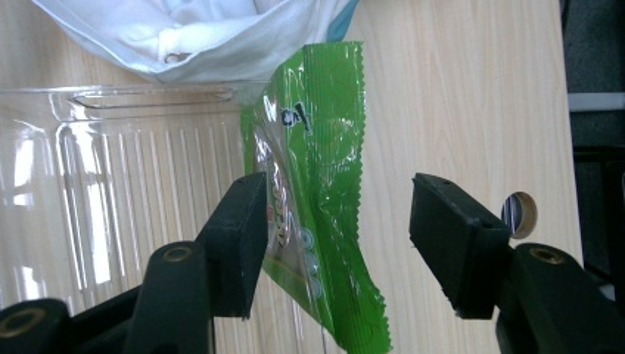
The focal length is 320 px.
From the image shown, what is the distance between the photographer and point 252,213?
81 mm

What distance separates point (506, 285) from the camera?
2.73 inches

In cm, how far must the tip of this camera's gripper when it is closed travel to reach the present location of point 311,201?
1.4

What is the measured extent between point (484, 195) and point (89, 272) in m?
0.34

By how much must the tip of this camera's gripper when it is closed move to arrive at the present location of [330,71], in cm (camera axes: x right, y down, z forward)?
(-0.2, -4.5, 0.4)

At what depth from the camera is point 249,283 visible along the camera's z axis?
7.7 cm

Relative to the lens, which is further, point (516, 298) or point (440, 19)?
point (440, 19)

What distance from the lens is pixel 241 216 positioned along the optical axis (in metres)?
0.07

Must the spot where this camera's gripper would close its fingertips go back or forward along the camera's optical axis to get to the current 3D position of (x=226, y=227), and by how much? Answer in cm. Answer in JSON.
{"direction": "back", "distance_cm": 4.2}

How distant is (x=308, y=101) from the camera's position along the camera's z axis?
120mm

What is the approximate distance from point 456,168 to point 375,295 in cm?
23.3

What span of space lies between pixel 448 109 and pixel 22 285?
0.36 meters

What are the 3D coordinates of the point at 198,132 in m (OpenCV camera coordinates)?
(-0.086, -0.034, 0.242)

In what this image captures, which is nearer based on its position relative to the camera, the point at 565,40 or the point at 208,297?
the point at 208,297

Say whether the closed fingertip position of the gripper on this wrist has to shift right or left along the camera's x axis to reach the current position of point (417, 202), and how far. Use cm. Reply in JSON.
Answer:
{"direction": "right", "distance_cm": 2.4}

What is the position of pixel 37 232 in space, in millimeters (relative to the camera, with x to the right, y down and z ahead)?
(-185, 38, 215)

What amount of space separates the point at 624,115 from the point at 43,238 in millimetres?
1839

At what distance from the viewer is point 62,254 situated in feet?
0.72

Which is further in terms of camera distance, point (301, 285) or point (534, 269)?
point (301, 285)

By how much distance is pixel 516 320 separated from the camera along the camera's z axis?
0.06 m

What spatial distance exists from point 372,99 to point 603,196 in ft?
2.71

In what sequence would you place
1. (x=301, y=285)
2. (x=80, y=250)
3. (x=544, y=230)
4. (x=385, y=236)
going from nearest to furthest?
1. (x=301, y=285)
2. (x=80, y=250)
3. (x=385, y=236)
4. (x=544, y=230)

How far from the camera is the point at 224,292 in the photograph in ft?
0.24

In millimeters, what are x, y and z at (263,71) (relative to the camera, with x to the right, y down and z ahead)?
(-27, -58, 178)

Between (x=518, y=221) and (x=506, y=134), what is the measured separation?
9.3 cm

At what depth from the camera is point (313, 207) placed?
0.12 m

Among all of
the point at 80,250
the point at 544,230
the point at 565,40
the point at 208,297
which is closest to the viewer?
the point at 208,297
